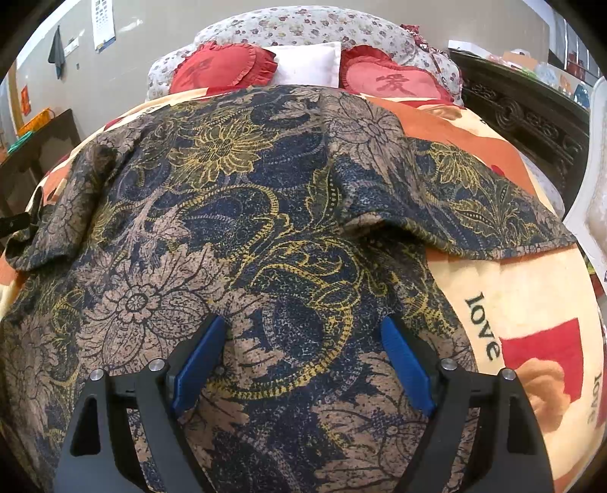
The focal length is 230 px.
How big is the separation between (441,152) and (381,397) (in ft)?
0.771

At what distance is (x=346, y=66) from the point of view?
0.610 meters

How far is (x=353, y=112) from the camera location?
16.2cm

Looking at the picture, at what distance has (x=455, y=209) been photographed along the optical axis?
0.184 metres

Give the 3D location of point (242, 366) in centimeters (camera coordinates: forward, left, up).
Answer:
(9.6, 2.9, -5.2)

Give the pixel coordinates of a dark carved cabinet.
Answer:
[520,117]

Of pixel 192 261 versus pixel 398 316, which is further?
pixel 192 261

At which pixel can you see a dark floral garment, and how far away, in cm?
[242, 212], 15.4 cm

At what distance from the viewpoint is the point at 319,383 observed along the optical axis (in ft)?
0.300

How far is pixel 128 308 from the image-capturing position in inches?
4.45

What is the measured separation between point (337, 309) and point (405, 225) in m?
0.055

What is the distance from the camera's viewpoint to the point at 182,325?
0.356 feet

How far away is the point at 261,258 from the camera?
134 mm

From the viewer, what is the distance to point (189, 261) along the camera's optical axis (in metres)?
0.133

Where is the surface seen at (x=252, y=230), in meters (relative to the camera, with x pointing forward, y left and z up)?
(0.145, 0.033, 0.015)

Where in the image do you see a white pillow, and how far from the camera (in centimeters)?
(309, 64), 56.0 centimeters

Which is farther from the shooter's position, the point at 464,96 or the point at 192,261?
the point at 464,96

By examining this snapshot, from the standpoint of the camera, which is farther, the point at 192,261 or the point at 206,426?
the point at 192,261

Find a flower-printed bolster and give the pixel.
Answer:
[303,25]

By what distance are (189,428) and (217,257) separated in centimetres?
9.8

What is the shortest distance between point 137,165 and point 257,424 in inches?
10.13
